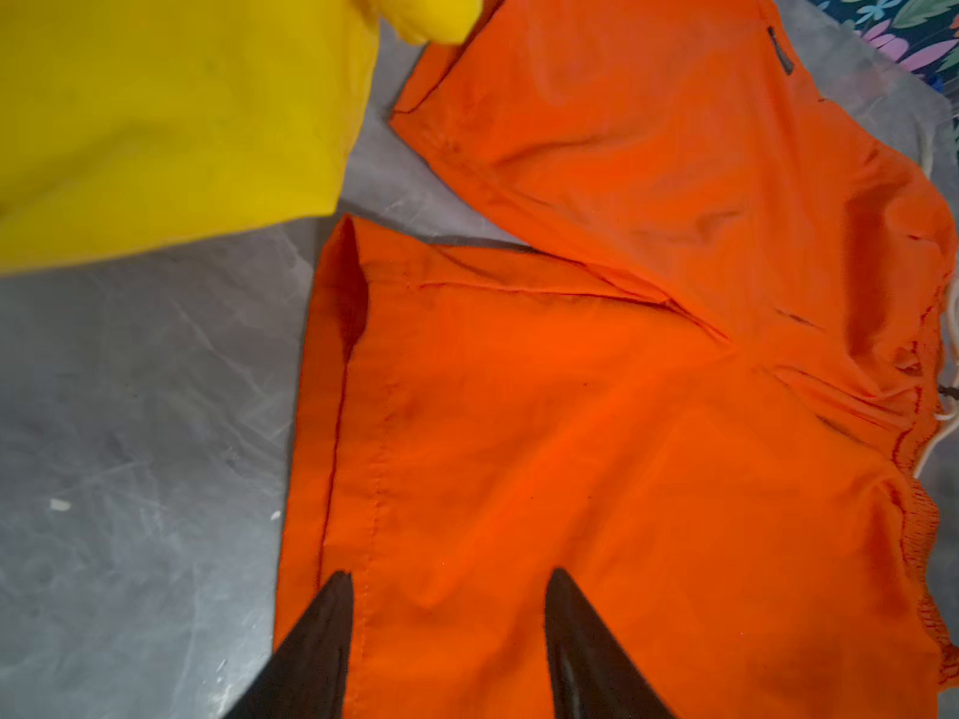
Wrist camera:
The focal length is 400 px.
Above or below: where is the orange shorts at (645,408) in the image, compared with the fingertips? The orange shorts at (645,408) appears above the fingertips in the image.
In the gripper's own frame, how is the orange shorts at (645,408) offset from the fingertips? Using the gripper's own axes, the move from the fingertips to the orange shorts at (645,408) is 116mm right, 40mm down and 137mm forward.
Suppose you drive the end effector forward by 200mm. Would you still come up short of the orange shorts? no
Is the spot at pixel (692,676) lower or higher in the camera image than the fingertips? In the camera image, the spot at pixel (692,676) appears lower than the fingertips.
